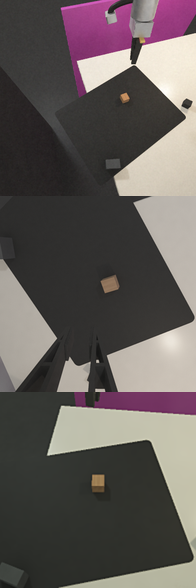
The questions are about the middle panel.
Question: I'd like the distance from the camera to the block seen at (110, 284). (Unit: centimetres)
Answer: 36.2 centimetres

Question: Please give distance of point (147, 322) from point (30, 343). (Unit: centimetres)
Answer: 36.9 centimetres

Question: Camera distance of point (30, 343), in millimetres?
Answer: 509 millimetres

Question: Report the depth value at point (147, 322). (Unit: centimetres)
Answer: 39.8 centimetres

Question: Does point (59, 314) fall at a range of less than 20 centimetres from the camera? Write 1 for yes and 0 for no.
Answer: 0

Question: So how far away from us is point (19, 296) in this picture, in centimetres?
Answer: 46.7 centimetres

